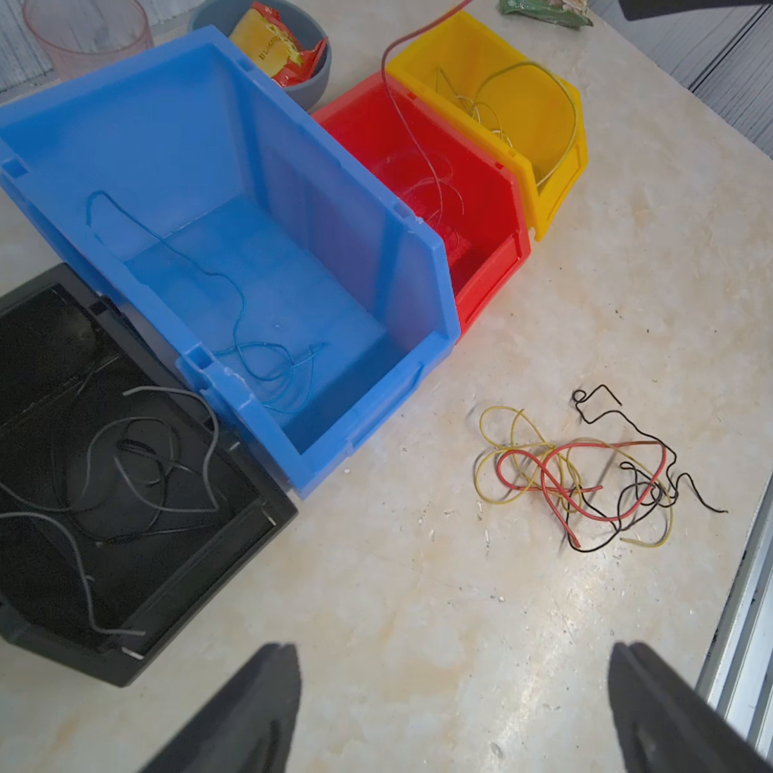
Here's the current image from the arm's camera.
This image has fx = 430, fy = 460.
Only counting the approach direction, the black bin @ <12, 388> is forward of the fingertip plane by 0.171 m.
The sideways and vertical offset from the gripper's axis to the blue bin @ <184, 186> is 0.189 m to the left and 0.082 m up.
Relative to the end effector, the black bin @ <12, 388> falls on the left.
The planar move that aligns the end effector with the red bin @ <480, 218> is 0.034 m to the right and 0.057 m up.
Relative to the camera, the blue bin @ <184, 186> sits at a depth of 0.317 m.
Seen from the camera, the red bin @ <480, 218> lies at a depth of 0.376 m.
